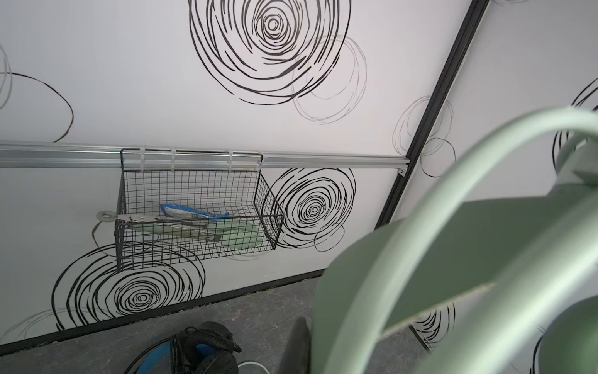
The spot at column 548, row 307 lies at roughly 5.1 centimeters from the camera.
Of the spot at column 75, row 3 and the spot at column 473, row 288, the camera is closer to the spot at column 473, row 288.
Seen from the camera, the spot at column 306, row 261 lies at a depth of 91.2 centimeters.
From the viewpoint of this photo, the spot at column 267, row 200 is 70.6 centimeters away.
Relative to the camera, the spot at column 66, row 118 sits at a depth of 45.0 centimeters.
From the viewpoint of this photo, the spot at column 80, row 97 is 44.2 centimeters away.
Going straight from the spot at column 267, row 200 to the spot at column 548, row 307 covers 66.9 centimeters.
